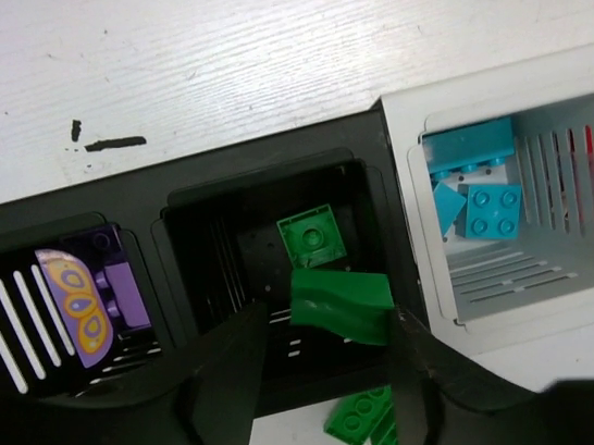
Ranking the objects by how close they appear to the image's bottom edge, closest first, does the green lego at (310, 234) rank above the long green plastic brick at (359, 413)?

No

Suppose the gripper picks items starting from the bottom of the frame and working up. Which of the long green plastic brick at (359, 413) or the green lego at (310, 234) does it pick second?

The green lego

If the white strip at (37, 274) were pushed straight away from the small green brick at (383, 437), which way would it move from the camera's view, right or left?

Left

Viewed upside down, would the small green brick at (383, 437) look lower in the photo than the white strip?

No

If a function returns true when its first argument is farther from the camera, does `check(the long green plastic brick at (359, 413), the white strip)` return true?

Yes

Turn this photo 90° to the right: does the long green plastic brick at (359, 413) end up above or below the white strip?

Below

